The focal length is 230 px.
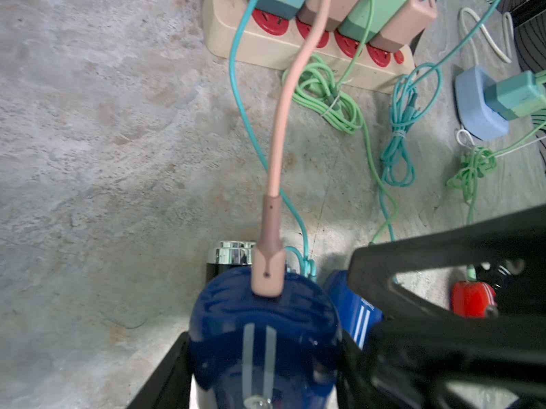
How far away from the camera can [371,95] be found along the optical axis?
282 millimetres

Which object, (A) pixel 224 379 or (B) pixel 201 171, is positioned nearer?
(A) pixel 224 379

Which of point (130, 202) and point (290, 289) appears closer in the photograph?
point (290, 289)

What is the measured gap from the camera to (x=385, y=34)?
0.741ft

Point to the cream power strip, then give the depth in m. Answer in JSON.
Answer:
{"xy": [223, 38], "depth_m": 0.179}

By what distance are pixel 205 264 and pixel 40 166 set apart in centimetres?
11.2

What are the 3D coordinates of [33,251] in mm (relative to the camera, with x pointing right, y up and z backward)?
(-133, -24, -121)

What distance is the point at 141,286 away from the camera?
0.14 meters

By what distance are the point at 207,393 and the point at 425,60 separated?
0.46 metres

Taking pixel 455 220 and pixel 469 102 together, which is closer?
pixel 455 220

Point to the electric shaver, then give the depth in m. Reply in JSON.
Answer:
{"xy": [264, 336], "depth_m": 0.070}

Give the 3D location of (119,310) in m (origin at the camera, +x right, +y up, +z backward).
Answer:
(-0.092, -0.060, -0.132)

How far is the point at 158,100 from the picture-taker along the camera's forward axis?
16.5 cm

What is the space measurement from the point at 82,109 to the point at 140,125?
0.110ft

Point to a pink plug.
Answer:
(268, 272)

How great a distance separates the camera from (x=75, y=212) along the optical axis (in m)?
0.13

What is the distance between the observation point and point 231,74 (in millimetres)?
186

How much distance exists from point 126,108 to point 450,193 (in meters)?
0.39

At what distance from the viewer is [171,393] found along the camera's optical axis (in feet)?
0.20

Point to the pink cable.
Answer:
(285, 106)

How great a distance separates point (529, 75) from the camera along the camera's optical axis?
0.32 m
